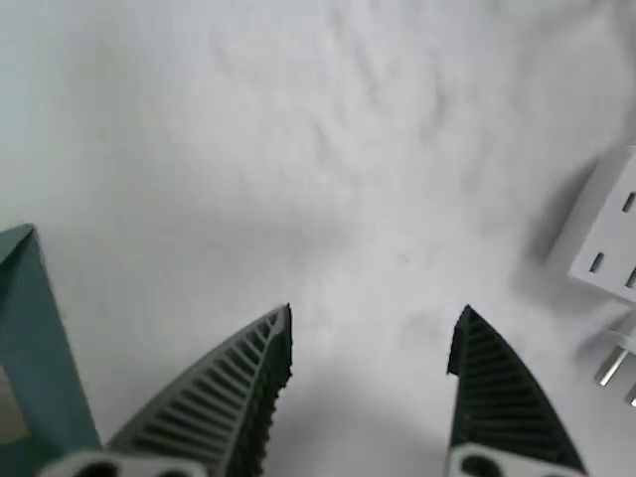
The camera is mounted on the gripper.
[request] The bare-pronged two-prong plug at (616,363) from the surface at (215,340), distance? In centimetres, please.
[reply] That's roughly 16.0 cm.
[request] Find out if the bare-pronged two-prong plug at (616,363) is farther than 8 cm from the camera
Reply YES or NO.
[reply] YES
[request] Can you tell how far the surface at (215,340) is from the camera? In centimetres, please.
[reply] Somewhere near 20.1 cm.
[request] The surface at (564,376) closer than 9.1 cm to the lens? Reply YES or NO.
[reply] NO
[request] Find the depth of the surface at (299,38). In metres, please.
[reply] That's 0.186 m.
